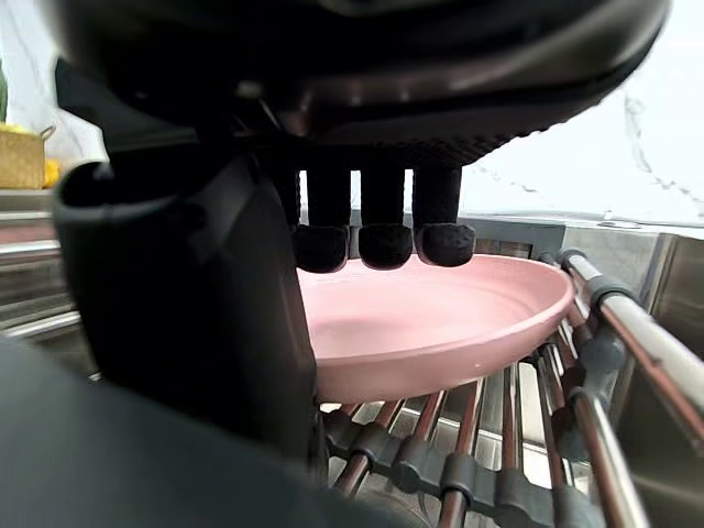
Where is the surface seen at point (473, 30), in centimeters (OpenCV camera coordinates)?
(1.5, -3.1, 4.3)

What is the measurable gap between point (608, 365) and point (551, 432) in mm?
30

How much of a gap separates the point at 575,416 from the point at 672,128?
0.426 metres

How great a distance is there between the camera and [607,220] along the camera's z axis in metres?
0.390

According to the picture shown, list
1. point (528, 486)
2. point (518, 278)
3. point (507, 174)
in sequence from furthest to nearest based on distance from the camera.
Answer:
point (507, 174)
point (518, 278)
point (528, 486)

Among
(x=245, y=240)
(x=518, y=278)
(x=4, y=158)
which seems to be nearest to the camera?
(x=245, y=240)

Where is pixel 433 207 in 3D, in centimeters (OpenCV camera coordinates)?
(2.8, -2.3, 12.1)

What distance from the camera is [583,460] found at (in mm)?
92

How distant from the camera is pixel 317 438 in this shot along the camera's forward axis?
8.0cm

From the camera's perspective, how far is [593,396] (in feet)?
0.320

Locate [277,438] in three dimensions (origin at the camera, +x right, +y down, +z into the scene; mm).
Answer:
(-15, 32, 63)

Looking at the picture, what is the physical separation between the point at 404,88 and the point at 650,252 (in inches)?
10.89

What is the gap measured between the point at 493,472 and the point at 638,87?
0.453 metres

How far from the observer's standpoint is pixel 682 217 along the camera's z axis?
0.362 m

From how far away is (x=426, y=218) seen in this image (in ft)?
0.404

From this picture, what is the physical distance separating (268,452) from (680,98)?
0.511 meters

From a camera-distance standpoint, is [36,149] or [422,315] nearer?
[422,315]

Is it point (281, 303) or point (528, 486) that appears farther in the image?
point (528, 486)

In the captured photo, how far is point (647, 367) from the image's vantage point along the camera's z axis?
66mm

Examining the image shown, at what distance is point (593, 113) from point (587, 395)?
40.9 centimetres

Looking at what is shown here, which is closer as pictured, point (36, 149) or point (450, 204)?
point (450, 204)

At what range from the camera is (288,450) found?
0.218 ft

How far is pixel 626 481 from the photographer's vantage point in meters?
0.072
